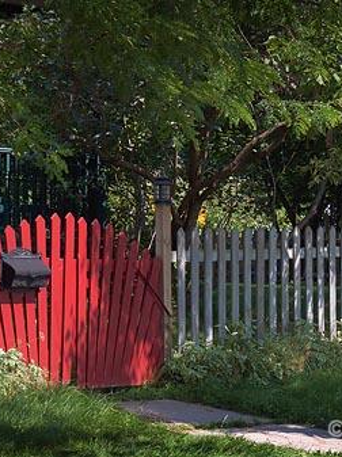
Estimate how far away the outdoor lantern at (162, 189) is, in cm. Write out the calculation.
Endpoints: (162, 176), (162, 204)
Actual size ≈ 25.9 cm
Size in pixels = 204 - 176 = 28 px
Focal length ≈ 2030 px
Distance from the camera = focal length × actual size / size in pixels = 2030 × 25.9 / 28 = 1877.8 cm
